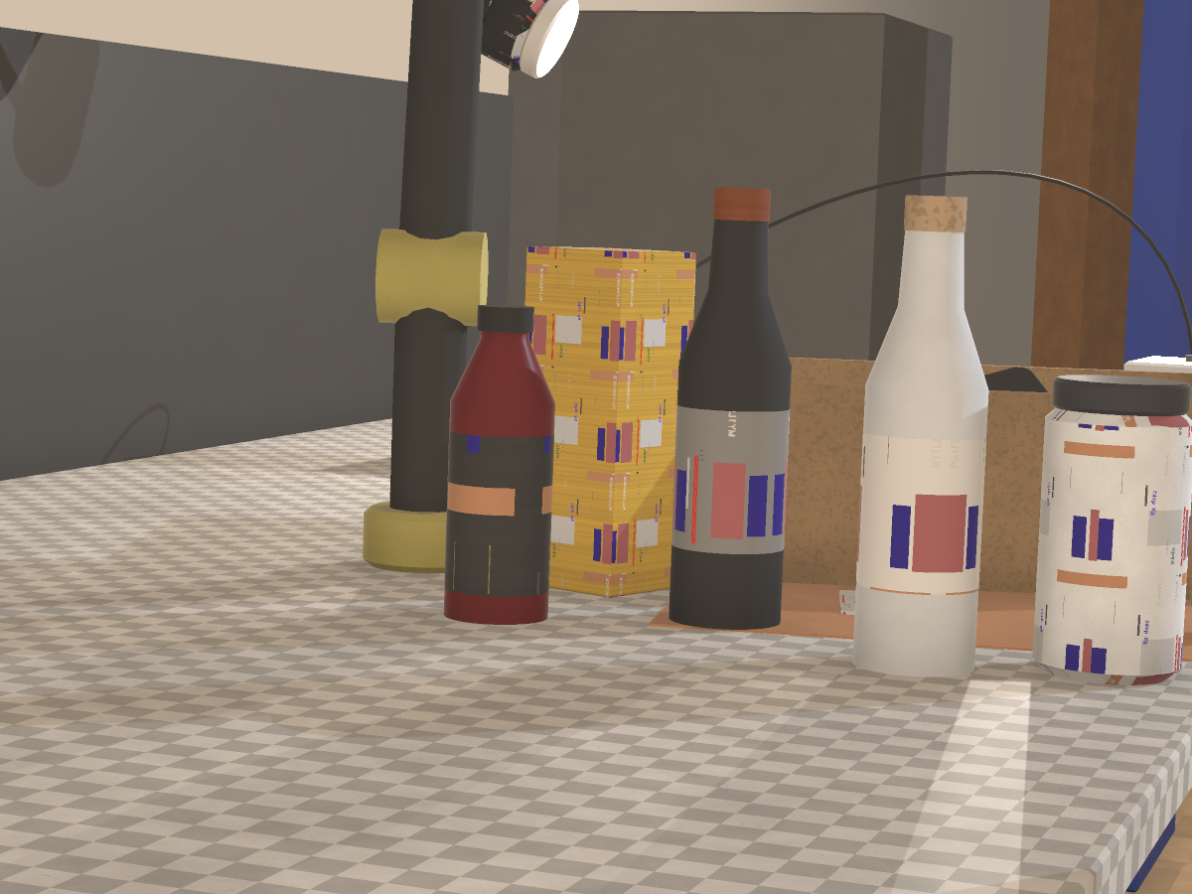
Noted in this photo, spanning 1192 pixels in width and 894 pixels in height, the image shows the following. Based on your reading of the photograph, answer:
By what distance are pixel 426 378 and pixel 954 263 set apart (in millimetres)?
392

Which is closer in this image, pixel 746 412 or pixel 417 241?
pixel 746 412

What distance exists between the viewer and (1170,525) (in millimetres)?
1209

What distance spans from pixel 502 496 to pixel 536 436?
1.43 inches

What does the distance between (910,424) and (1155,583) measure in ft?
0.459

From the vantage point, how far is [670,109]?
382.3 cm

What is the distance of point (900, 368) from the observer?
1213 millimetres

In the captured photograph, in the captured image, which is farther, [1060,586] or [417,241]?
[417,241]

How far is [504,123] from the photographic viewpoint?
8.958 ft

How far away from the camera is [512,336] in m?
1.324

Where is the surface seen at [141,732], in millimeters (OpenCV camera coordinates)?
(-186, 117, 1032)

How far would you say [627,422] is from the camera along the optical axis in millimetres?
1423

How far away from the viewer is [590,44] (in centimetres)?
385.9

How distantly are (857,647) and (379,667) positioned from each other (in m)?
0.235

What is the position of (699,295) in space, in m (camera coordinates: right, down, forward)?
(0.157, -0.230, 3.829)

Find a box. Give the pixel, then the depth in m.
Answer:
[611,408], 1.418 m

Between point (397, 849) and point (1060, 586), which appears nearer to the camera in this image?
point (397, 849)

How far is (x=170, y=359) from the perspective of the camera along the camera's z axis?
2096mm
